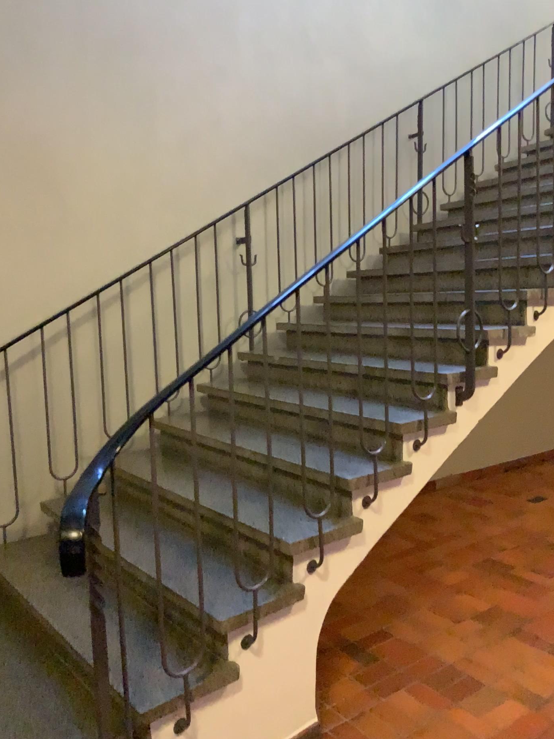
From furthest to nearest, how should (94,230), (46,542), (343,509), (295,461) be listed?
(94,230) > (46,542) > (295,461) > (343,509)

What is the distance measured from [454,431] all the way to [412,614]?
1122 mm

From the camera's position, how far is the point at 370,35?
15.3 ft

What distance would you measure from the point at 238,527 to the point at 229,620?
412 mm

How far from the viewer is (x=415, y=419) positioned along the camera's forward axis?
260 centimetres

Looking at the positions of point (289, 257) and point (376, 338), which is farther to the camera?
point (289, 257)

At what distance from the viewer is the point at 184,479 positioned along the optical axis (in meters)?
3.00

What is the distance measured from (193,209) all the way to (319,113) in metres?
1.25

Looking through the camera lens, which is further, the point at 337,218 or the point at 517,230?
the point at 337,218

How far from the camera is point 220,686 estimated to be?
2.07 m

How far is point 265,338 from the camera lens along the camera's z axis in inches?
161

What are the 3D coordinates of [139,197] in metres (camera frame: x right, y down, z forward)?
(-0.79, -0.99, 3.67)

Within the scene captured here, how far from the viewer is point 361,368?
2987 millimetres

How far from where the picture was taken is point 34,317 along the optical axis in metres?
3.37

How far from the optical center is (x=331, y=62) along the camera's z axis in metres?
4.44

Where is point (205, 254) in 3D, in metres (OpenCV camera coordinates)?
(-0.44, -0.71, 3.94)

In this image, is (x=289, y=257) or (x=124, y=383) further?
(x=289, y=257)

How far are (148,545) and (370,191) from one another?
317cm

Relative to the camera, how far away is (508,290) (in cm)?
305

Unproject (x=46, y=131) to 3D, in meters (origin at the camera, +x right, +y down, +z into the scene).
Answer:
(-1.20, -1.24, 3.33)

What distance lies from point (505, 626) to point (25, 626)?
2213mm

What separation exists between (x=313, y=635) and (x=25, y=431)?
6.24 ft

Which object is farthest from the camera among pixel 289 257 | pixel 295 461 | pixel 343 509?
pixel 289 257
